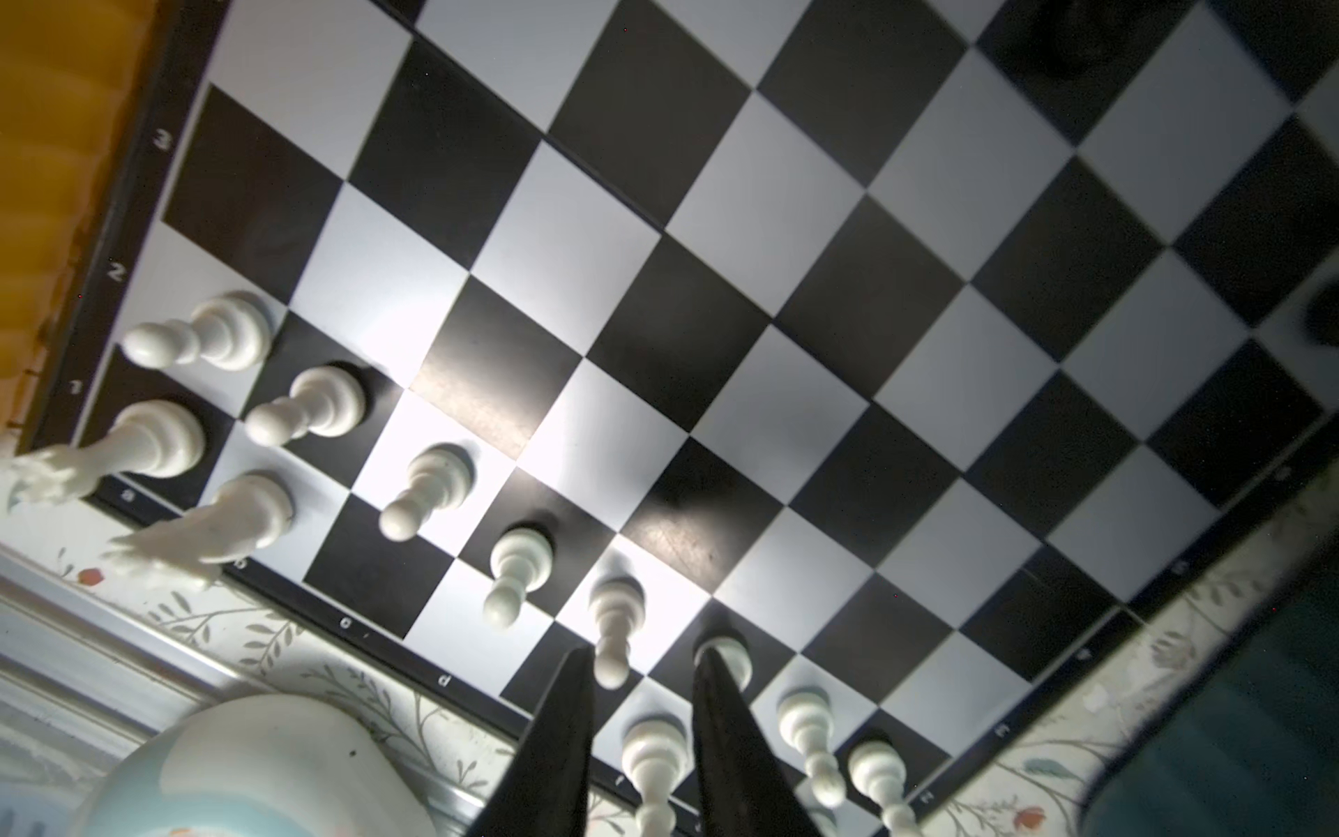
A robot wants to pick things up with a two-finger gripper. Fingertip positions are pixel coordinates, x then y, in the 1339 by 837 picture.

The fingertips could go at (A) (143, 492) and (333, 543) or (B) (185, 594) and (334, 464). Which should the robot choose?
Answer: B

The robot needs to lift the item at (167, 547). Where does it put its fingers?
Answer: [[235, 599], [243, 427]]

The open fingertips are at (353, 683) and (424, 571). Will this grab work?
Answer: No

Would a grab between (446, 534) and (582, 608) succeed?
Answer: Yes

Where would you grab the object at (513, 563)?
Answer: [[464, 538], [573, 589]]

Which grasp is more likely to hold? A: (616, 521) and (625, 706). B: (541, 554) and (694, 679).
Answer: A

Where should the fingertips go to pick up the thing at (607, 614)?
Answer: [[597, 662], [641, 573]]

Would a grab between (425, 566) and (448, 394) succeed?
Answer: Yes

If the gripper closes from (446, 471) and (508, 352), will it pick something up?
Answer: No

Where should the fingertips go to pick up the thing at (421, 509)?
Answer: [[349, 493], [524, 471]]

